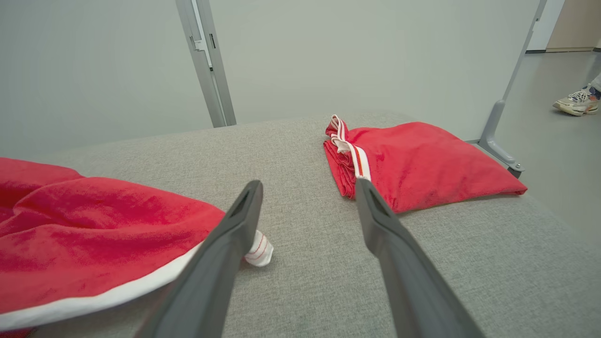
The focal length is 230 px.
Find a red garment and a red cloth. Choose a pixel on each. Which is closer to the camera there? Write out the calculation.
Red garment: at (95, 230), depth ≈ 18.3 cm
Red cloth: at (428, 170), depth ≈ 25.1 cm
Compare the depths: 18.3 < 25.1
Closer to the camera: red garment
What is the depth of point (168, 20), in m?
0.572
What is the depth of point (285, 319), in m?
0.166
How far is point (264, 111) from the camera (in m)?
0.749
